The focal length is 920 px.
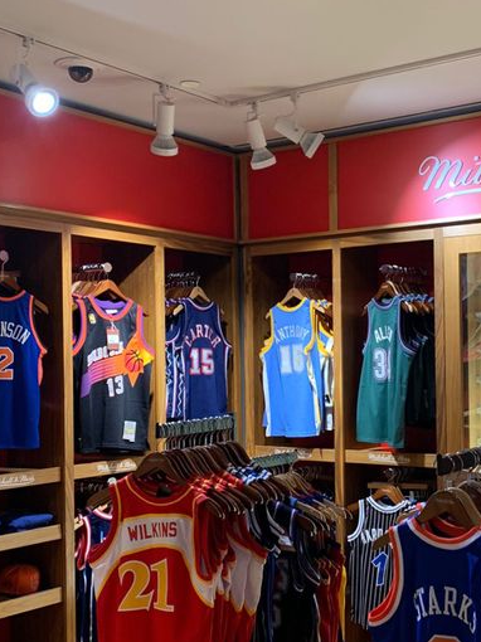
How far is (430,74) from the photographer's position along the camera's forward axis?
3841 millimetres

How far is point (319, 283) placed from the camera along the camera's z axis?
5.09 metres

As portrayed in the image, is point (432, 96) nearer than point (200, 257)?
Yes

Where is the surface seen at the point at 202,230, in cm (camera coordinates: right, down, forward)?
(-20, -47, 493)

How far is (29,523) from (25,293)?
975mm

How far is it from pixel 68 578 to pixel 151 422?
2.67ft

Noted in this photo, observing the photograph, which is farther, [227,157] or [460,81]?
[227,157]

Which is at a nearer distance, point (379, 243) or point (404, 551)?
point (404, 551)

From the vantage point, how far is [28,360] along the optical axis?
13.1 ft

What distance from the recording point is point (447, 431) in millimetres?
4208

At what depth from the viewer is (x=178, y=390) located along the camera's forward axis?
4659 millimetres

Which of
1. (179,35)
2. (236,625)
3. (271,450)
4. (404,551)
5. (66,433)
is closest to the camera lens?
(404,551)

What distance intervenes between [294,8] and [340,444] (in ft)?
7.30

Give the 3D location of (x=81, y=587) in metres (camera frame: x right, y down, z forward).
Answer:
(-0.71, 1.19, 4.16)

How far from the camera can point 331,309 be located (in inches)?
188

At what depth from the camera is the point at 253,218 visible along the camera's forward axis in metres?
5.08

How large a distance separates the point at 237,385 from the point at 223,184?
3.60 ft

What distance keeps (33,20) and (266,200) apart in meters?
1.96

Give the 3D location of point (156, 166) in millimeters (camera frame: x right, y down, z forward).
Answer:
(-409, -763, 4709)

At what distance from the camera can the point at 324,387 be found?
4688 mm

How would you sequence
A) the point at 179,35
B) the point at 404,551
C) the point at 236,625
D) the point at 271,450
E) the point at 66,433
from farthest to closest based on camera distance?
1. the point at 271,450
2. the point at 66,433
3. the point at 179,35
4. the point at 236,625
5. the point at 404,551

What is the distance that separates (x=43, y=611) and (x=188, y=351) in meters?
1.41

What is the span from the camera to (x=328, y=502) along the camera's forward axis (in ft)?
9.08
